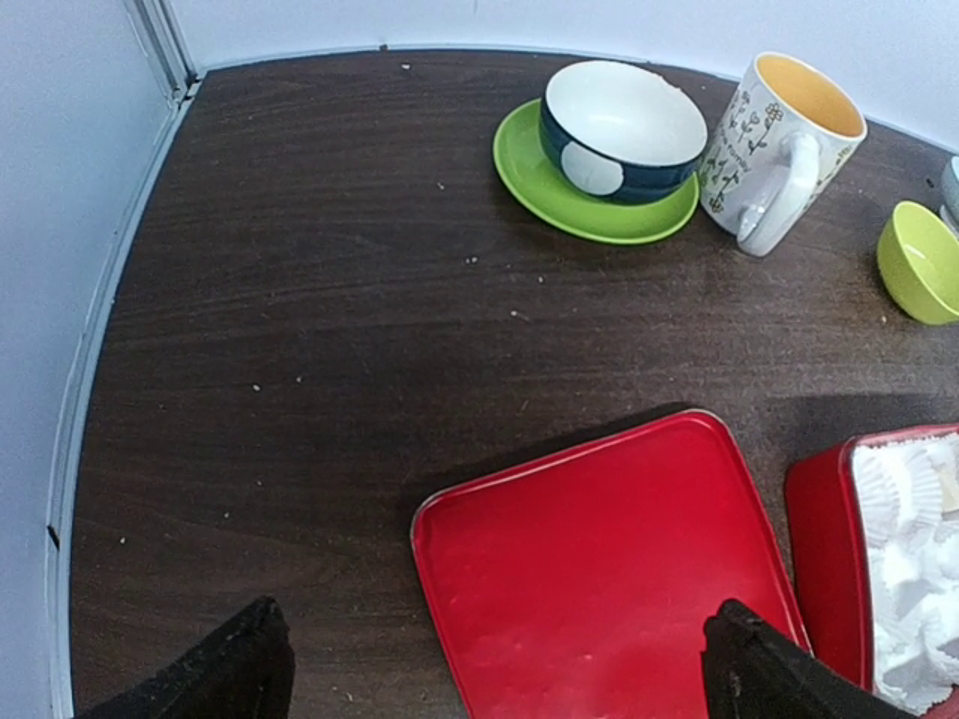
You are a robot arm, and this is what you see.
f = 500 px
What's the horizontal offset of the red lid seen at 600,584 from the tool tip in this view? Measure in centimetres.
5.3 to the right
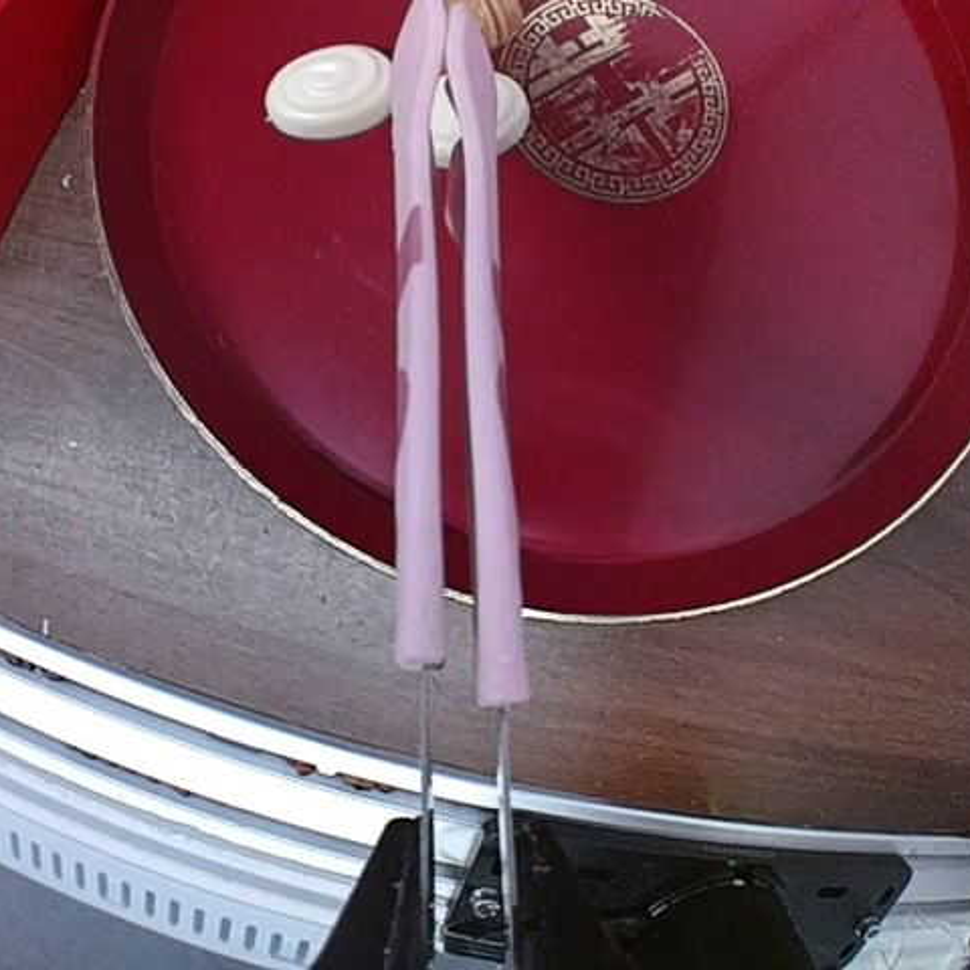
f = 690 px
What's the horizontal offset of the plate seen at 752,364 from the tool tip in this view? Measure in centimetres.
8.6 to the right
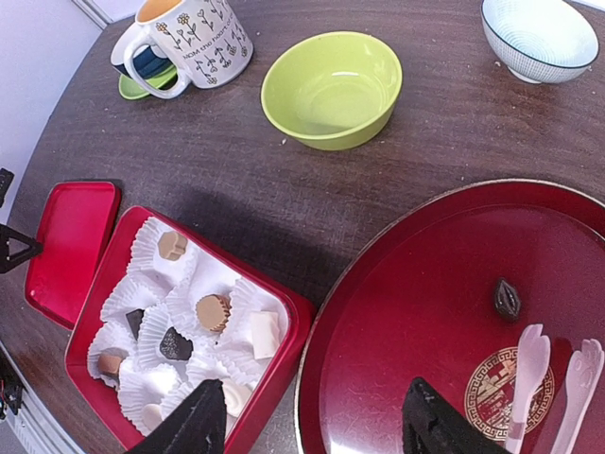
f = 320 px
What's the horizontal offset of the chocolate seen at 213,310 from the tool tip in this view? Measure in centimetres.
7.6 to the left
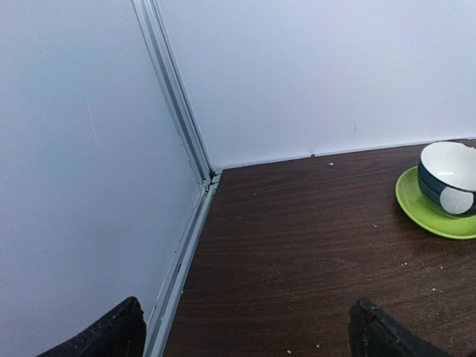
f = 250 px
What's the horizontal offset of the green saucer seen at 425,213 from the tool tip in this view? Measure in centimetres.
22.3 to the right
